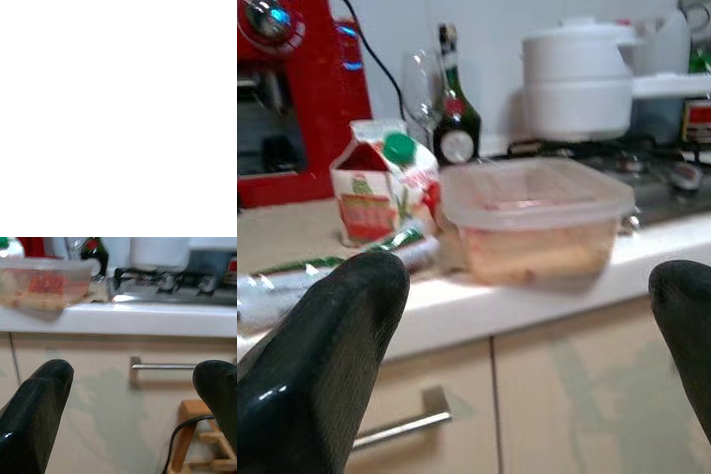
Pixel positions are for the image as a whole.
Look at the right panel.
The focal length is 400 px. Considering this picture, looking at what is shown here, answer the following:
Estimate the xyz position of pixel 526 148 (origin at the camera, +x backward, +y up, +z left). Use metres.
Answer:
(-0.706, 0.156, -0.094)

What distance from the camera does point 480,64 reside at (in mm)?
792

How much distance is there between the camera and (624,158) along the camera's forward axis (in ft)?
1.808

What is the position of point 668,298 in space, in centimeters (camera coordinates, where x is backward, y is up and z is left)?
(-9.2, -1.5, -4.6)

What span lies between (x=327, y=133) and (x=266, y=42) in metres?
0.124

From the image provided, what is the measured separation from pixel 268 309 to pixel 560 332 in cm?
22.0

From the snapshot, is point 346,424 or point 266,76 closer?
point 346,424

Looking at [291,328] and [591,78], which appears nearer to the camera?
[291,328]

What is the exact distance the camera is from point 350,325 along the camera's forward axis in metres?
0.070

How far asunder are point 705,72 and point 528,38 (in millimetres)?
384

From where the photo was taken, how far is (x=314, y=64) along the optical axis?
0.529 metres

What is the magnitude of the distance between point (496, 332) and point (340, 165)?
7.80 inches

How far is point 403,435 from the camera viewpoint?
283 mm

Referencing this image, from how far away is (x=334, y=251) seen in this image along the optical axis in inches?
14.75

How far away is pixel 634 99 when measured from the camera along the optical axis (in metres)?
0.686

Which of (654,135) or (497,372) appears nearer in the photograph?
(497,372)

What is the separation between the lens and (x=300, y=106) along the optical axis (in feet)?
1.772

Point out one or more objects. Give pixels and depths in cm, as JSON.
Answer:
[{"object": "container", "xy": [534, 222], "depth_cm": 25.8}, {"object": "roll", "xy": [279, 286], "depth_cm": 25.2}, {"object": "carton", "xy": [379, 182], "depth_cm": 33.5}]
